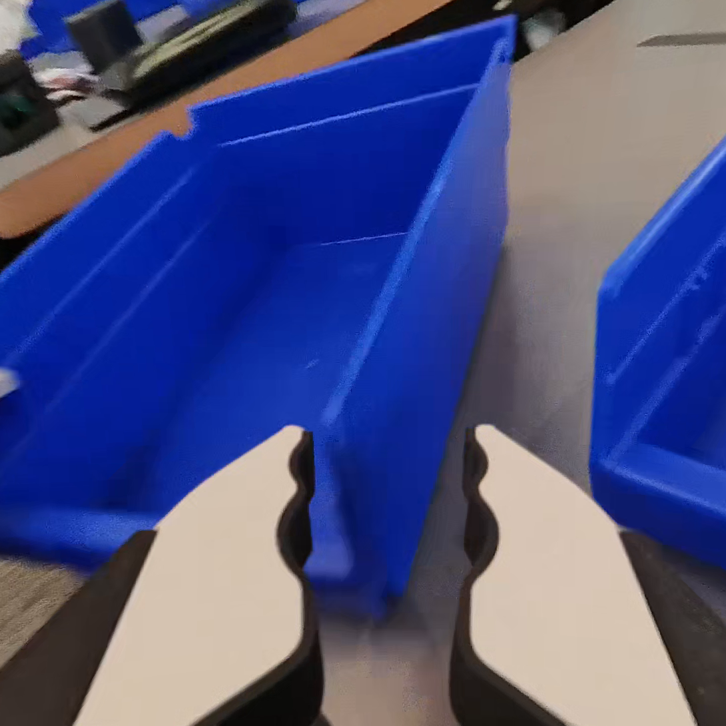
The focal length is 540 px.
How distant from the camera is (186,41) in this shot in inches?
19.65

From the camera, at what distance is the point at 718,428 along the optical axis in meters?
0.204

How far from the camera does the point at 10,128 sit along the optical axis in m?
0.552

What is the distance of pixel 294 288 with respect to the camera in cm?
38.9

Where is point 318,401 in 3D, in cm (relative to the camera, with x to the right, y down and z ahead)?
(-2.3, 2.6, 29.0)

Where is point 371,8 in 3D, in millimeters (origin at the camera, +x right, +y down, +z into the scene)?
(12, -306, 570)

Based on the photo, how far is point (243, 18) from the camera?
0.515 meters

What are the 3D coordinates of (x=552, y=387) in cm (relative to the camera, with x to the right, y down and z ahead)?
(9.1, 1.6, 25.2)

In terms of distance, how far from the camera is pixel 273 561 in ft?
0.266

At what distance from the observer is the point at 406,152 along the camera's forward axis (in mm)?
358

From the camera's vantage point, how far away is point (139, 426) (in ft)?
1.028

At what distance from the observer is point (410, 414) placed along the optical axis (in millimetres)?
179
